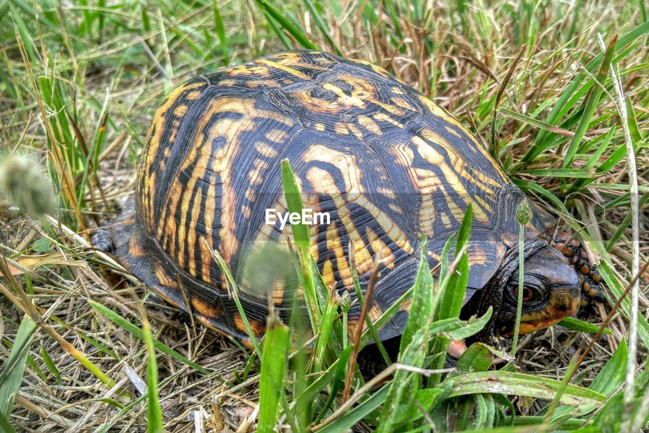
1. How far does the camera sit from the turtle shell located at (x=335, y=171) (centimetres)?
approx. 17.5 cm
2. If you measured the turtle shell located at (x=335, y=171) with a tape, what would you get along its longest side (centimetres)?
approx. 13.0 cm
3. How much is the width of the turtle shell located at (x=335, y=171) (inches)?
approx. 3.3 in
